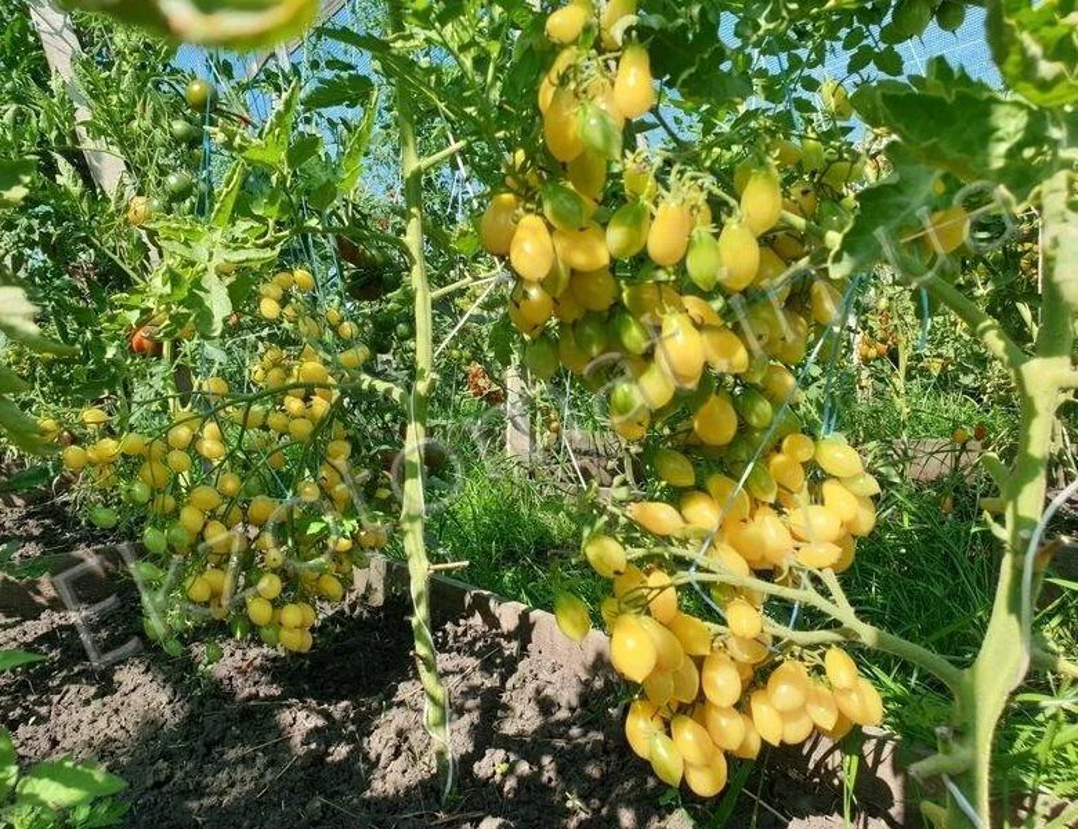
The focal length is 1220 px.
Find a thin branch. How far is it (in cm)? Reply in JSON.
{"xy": [976, 322], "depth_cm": 65.6}
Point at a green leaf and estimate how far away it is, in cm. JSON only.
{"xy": [965, 126], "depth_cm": 51.9}
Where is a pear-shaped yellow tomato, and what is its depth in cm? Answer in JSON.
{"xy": [680, 350], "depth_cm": 67.4}
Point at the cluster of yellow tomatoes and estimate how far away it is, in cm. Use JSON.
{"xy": [250, 475], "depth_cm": 106.8}
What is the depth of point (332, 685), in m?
1.233
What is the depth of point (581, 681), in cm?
116.5
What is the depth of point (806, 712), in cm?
76.7
